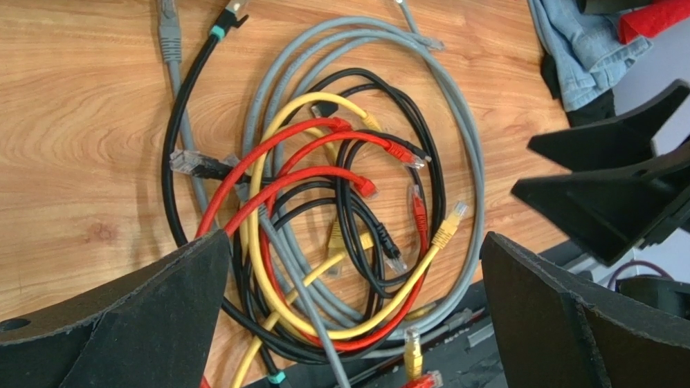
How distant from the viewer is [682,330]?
0.228ft

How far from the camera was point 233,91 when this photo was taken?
319 mm

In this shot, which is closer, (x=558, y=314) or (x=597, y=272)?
(x=558, y=314)

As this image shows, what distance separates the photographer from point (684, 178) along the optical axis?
0.822 ft

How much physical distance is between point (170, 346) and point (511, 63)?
22.97 inches

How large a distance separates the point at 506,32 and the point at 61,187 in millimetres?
542

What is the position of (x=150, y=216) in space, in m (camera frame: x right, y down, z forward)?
(-0.118, 0.014, 0.275)

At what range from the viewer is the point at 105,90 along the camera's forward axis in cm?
26.6

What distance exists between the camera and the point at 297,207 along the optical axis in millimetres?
320

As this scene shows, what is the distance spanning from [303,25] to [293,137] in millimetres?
96

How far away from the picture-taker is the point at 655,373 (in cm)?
6.1

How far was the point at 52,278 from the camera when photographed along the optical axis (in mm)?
240

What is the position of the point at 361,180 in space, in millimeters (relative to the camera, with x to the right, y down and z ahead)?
(13, -10, 340)

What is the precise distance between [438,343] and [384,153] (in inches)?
7.42

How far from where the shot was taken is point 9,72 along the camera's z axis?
0.777ft

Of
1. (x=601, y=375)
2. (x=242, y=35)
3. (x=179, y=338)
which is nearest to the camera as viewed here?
(x=601, y=375)

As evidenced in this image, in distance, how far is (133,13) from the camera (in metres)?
0.280

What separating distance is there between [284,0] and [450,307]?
1.030ft

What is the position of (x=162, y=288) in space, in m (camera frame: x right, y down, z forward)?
(-0.040, 0.021, 0.099)

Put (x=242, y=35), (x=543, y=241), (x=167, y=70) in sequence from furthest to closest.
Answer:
1. (x=543, y=241)
2. (x=242, y=35)
3. (x=167, y=70)

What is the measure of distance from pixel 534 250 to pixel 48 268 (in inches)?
20.41

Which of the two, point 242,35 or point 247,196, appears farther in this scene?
point 242,35

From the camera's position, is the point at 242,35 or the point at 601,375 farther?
the point at 242,35
